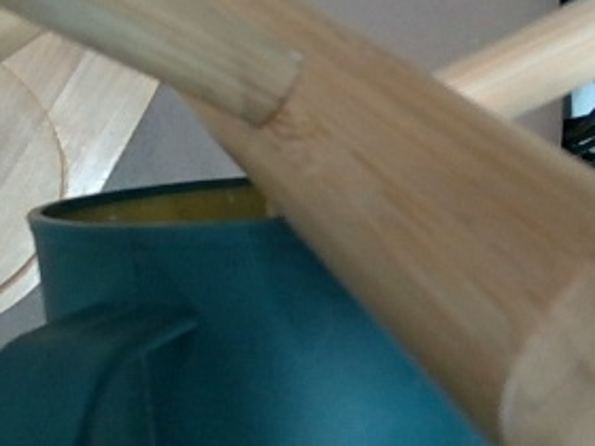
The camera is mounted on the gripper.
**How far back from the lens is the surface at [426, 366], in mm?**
Approximately 69 mm.

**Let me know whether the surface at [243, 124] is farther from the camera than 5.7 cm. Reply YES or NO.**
YES.

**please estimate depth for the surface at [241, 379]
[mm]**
99 mm or so.

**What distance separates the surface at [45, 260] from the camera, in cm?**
11.6 cm or so.

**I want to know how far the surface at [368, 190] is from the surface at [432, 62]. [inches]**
That's roughly 13.1 in.

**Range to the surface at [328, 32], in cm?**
About 9.7 cm from the camera.

